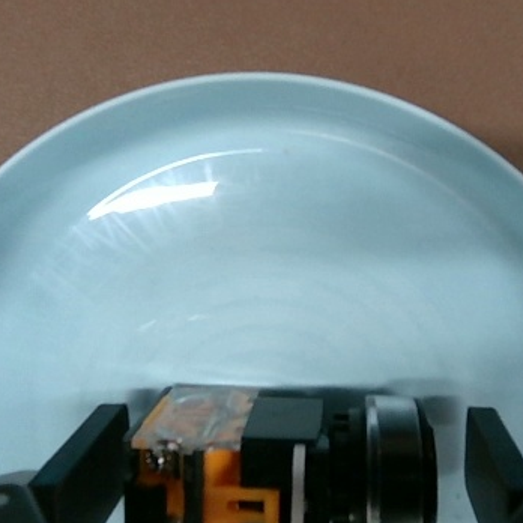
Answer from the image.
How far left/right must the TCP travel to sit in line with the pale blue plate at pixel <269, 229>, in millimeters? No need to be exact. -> left 6mm
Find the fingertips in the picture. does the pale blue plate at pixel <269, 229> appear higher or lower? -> higher
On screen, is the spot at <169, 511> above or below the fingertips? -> below
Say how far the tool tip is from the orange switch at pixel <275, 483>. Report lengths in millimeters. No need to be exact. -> 44mm
